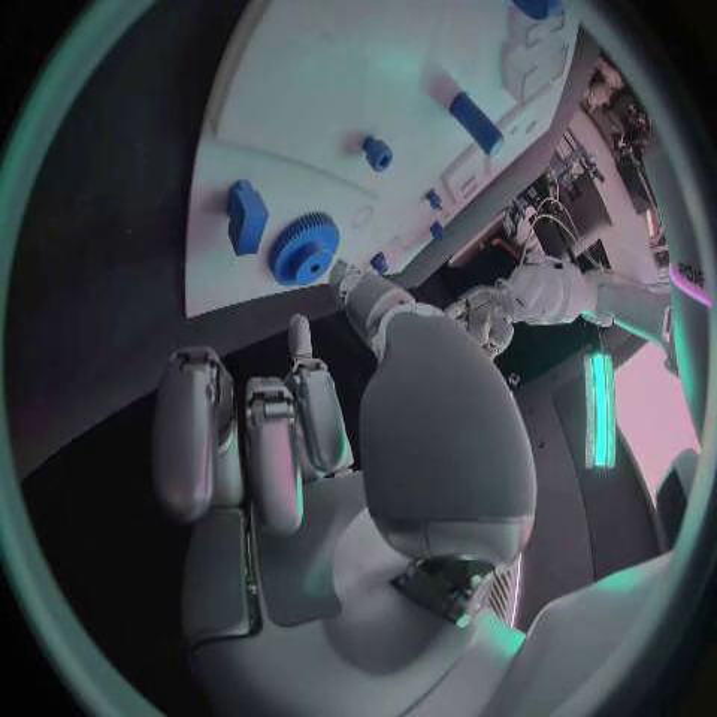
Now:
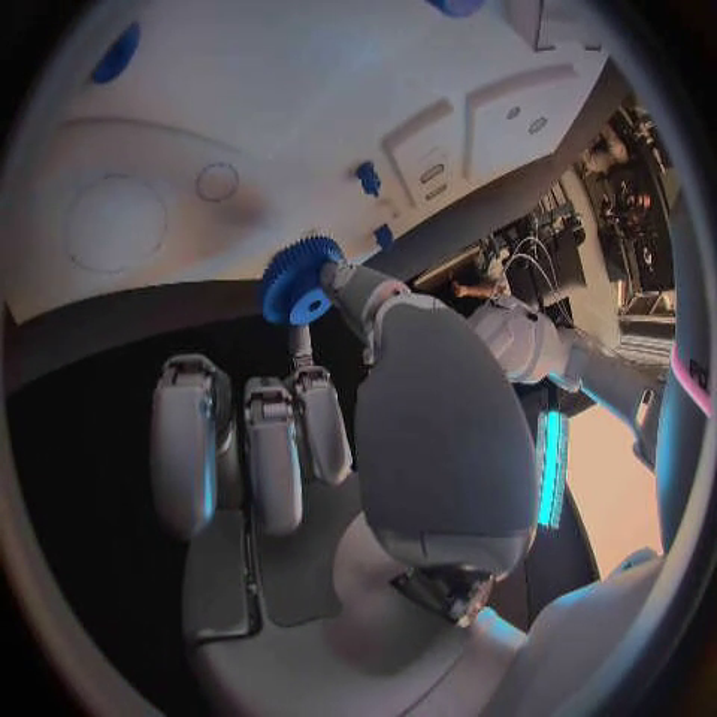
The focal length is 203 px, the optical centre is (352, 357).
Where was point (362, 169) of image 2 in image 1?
[429, 194]
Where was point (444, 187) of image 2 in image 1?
[475, 186]
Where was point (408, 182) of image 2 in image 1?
[453, 192]
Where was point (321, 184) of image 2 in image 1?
[408, 207]
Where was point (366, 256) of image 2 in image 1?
[422, 246]
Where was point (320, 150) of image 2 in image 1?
[412, 190]
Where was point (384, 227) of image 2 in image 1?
[436, 223]
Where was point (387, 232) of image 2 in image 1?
[438, 226]
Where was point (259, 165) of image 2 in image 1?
[384, 204]
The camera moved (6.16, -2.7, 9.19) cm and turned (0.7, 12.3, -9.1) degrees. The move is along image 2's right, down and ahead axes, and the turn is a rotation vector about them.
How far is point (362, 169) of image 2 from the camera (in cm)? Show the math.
Match in image 1: (429, 194)
Lens distortion: too large to triangulate
Depth by eye ≈ 12.3 cm
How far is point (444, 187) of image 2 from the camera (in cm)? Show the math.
Match in image 1: (475, 186)
Lens distortion: too large to triangulate
Depth by eye ≈ 17.6 cm
